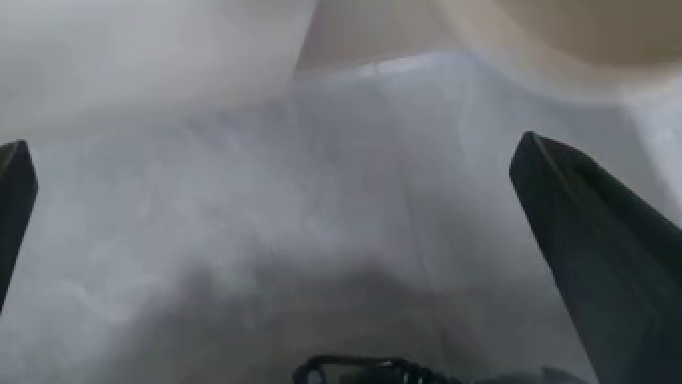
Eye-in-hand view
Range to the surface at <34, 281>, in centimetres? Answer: Relative to the camera, the surface at <34, 281> sits at a depth of 67.1 centimetres.
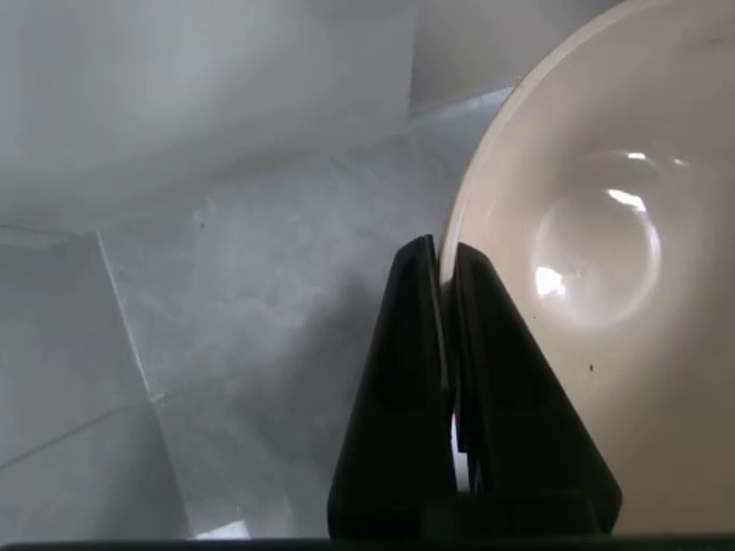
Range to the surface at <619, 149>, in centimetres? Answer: Relative to the camera, the surface at <619, 149> sits at a depth of 15.7 centimetres.
